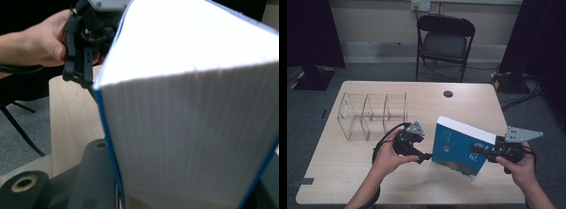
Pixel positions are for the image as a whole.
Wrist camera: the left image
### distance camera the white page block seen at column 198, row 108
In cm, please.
Its depth is about 4.7 cm.

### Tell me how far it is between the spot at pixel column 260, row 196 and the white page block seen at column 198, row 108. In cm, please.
About 3.9 cm apart.

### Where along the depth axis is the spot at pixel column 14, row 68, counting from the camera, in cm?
It's about 30.4 cm away.

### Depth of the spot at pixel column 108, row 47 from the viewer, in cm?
About 26.6 cm from the camera.

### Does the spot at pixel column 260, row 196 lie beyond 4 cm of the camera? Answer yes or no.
yes

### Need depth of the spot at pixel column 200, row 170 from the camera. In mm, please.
The spot at pixel column 200, row 170 sits about 58 mm away.

